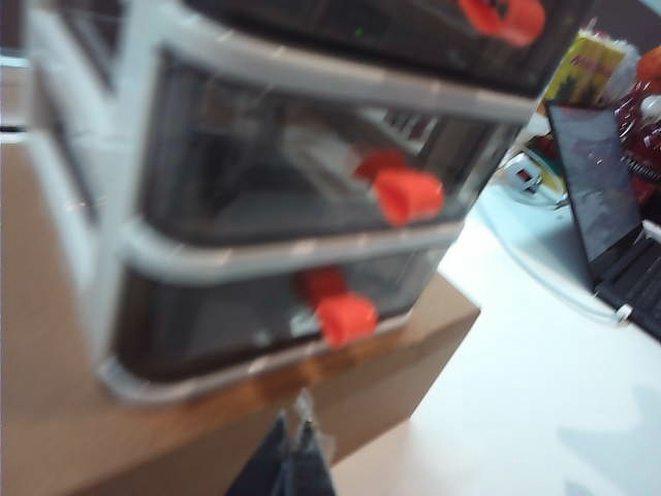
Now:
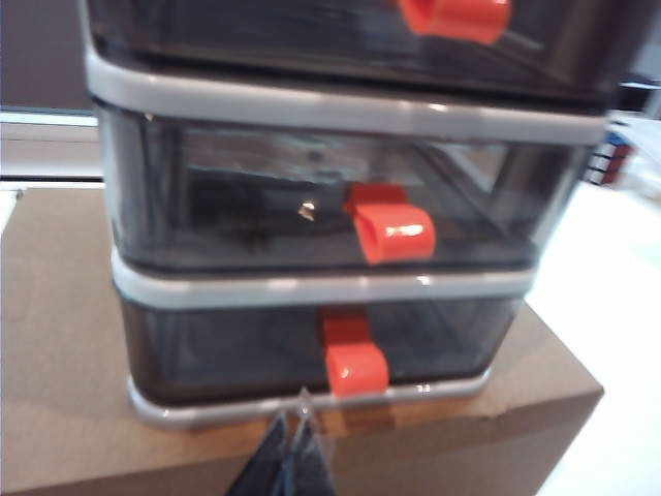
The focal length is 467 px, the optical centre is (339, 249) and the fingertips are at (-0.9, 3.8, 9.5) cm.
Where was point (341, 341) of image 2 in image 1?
[328, 296]
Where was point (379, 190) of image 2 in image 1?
[389, 157]
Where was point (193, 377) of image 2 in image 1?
[201, 349]
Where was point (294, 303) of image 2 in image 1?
[309, 266]
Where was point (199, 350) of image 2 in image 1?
[211, 322]
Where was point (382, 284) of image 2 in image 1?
[373, 242]
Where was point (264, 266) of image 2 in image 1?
[287, 231]
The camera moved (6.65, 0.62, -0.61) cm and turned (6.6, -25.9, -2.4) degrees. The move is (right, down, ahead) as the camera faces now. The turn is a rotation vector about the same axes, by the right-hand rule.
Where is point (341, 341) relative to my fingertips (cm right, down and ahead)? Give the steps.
Match in image 1: (328, 296)
Lens distortion: small
Without the rotation = (328, 296) rotated by (-6.6, 25.9, 2.4) degrees = (551, 364)
Disparity in x = 551 − 341 = 210 px
Pixels from centre = 551 − 339 = 212 px
Depth = (focal length × move right − pixels from centre × move ahead) / disparity = (467 × 6.65 − 212 × (-0.61)) / 210 = (3105.55 − (-129.32)) / 210 = 3234.87 / 210 = 15.4 cm
Right of the camera = (x − centre x) × depth / focal length = (341 − 339) × 15.4 / 467 = 0.1 cm
Down from the camera = (y − centre y) × depth / focal length = (341 − 249) × 15.4 / 467 = 3.0 cm
From the fingertips = (right, down, depth) − fingertips = (0.1, 3.0, 15.4) − (-0.9, 3.8, 9.5) = (1.0, -0.8, 5.9) cm
If I closed now, would that point be between the fingertips? no
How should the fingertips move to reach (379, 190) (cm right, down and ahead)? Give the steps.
Match in image 1: (389, 157)
Lens distortion: small
Without the rotation = (389, 157) rotated by (-6.6, 25.9, 2.4) degrees = (631, 209)
Disparity in x = 631 − 379 = 252 px
Pixels from centre = 631 − 339 = 292 px
Depth = (focal length × move right − pixels from centre × move ahead) / disparity = (467 × 6.65 − 292 × (-0.61)) / 252 = (3105.55 − (-178.12)) / 252 = 3283.67 / 252 = 13.0 cm
Right of the camera = (x − centre x) × depth / focal length = (379 − 339) × 13.0 / 467 = 1.1 cm
Down from the camera = (y − centre y) × depth / focal length = (190 − 249) × 13.0 / 467 = -1.6 cm
From the fingertips = (right, down, depth) − fingertips = (1.1, -1.6, 13.0) − (-0.9, 3.8, 9.5) = (2.0, -5.4, 3.5) cm
If I closed now, would that point be between the fingertips? no
